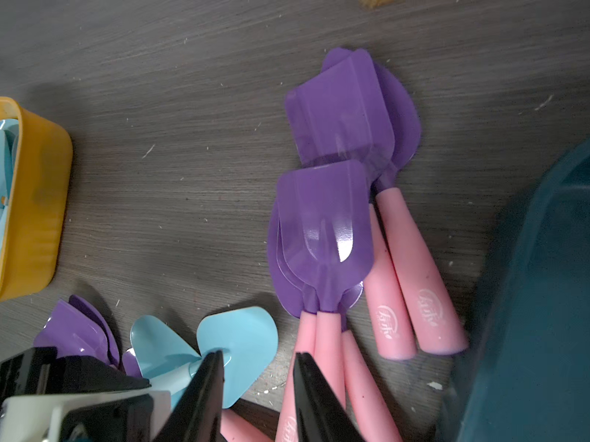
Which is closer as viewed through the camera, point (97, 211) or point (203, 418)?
point (203, 418)

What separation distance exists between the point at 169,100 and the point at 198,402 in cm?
29.5

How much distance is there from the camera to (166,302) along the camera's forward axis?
25.5 cm

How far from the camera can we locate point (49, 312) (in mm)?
307

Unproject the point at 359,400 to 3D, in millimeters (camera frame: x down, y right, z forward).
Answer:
(115, 43, 177)

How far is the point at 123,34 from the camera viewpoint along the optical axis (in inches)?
11.70

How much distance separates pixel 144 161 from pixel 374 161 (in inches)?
9.91

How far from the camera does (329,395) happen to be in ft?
0.237

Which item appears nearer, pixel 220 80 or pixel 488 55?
pixel 488 55

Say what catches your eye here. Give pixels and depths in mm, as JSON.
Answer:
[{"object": "dark teal storage box", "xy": [553, 306], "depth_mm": 175}]

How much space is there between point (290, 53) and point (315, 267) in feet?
0.605

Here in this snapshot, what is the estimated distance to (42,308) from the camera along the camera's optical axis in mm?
312

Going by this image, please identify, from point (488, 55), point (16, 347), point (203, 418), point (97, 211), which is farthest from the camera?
point (16, 347)

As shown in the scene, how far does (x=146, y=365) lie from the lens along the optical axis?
0.221 meters

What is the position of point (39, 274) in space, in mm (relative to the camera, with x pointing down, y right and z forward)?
(65, -334, 280)

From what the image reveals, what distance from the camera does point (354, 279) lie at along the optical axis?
184 mm

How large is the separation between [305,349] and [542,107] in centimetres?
22.0

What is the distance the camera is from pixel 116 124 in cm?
29.1
